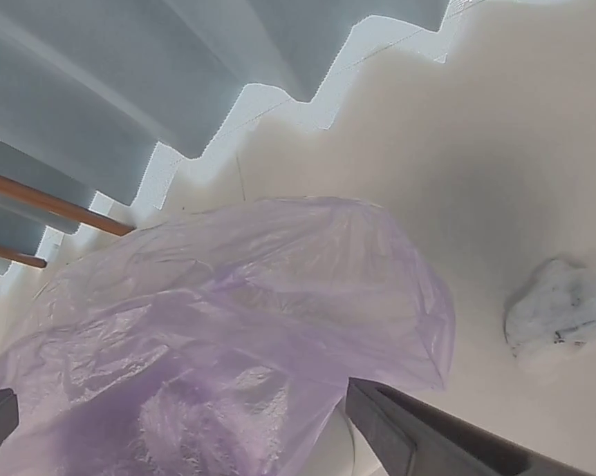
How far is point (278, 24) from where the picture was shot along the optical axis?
40.7 centimetres

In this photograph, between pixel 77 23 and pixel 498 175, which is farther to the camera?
pixel 498 175

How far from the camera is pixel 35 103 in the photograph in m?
0.43

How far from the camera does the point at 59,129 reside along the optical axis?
477 millimetres

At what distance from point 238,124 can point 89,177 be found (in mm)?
287

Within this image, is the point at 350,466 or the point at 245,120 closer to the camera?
the point at 350,466

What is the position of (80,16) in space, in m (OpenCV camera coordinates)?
(-0.243, -0.270, 0.328)

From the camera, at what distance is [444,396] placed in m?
0.38

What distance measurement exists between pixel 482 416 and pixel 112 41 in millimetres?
605

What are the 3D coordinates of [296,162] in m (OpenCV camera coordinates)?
(0.001, -0.114, 0.549)

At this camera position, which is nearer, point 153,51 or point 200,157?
point 153,51

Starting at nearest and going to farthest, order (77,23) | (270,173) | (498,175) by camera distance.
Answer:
(77,23), (498,175), (270,173)

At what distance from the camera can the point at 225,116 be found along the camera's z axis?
23.26 inches

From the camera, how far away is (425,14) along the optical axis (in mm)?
456

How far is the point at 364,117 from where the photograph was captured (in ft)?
1.72

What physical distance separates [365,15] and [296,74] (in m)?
0.17

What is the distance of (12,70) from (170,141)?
0.28 metres

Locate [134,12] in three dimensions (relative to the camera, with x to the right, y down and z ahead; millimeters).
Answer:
(-195, -296, 381)

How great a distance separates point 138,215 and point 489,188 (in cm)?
59.7

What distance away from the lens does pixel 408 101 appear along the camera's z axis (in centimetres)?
50.0

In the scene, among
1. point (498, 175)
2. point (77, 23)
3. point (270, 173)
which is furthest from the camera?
point (270, 173)

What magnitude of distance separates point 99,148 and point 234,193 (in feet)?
0.83

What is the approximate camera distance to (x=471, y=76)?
1.537ft
